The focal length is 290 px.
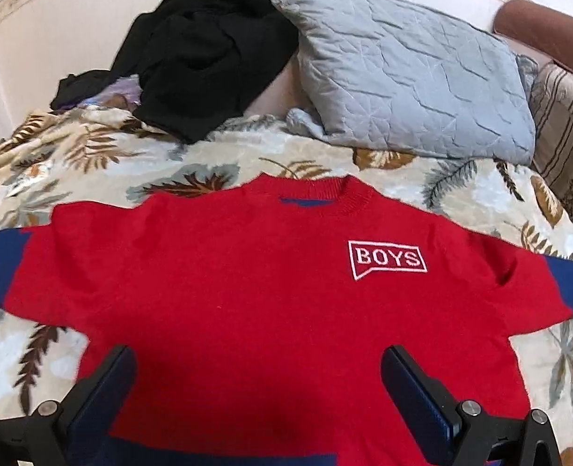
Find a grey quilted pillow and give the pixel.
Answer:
[413, 73]

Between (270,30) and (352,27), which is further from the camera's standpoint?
(270,30)

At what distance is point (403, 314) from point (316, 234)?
0.387 ft

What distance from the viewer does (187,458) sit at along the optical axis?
0.131 meters

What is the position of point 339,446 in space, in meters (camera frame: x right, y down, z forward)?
(0.039, 0.137, 0.148)

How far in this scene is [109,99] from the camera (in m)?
0.488

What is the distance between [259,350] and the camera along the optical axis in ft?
0.647

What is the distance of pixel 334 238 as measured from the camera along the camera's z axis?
297 mm

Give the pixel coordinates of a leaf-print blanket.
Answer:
(1,204)

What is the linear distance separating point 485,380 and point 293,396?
173mm

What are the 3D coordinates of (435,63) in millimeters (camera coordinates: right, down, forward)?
(284, -323, 419)

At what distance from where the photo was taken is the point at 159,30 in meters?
0.476

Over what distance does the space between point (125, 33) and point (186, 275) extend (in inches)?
33.21

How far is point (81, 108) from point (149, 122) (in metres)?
0.228

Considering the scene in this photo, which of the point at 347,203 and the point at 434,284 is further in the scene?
the point at 347,203

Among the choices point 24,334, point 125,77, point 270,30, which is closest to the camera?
point 24,334

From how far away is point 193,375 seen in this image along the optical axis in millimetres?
175

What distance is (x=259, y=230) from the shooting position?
29.0cm

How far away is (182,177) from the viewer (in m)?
0.355
